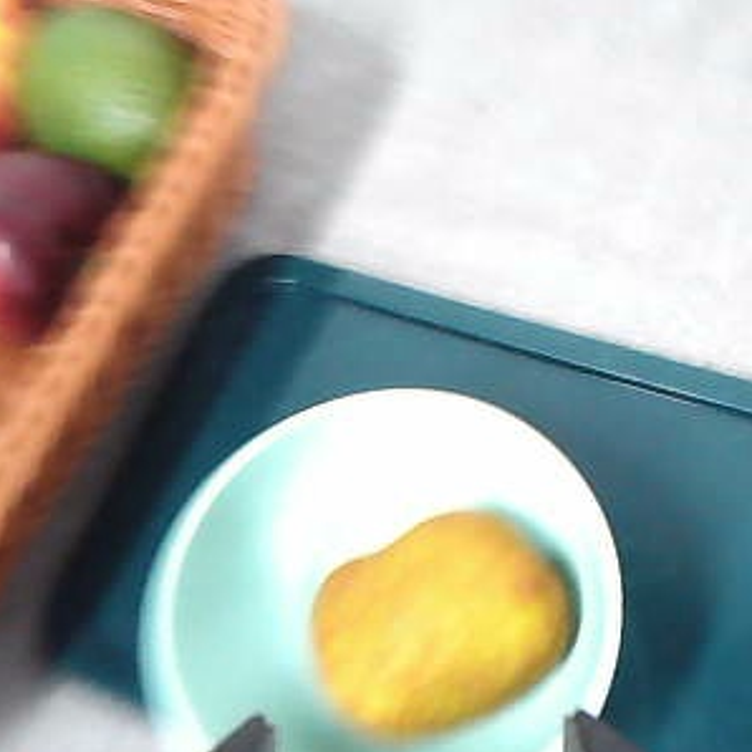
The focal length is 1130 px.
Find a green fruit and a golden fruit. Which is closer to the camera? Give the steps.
Green fruit: at (104, 89), depth ≈ 35.8 cm
Golden fruit: at (442, 624), depth ≈ 28.6 cm
Compare the depths: 28.6 < 35.8
Answer: golden fruit
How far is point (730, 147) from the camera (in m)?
0.379
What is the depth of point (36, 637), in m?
0.369
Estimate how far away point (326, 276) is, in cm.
38.9
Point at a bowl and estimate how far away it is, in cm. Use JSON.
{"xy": [230, 609], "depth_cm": 31.4}
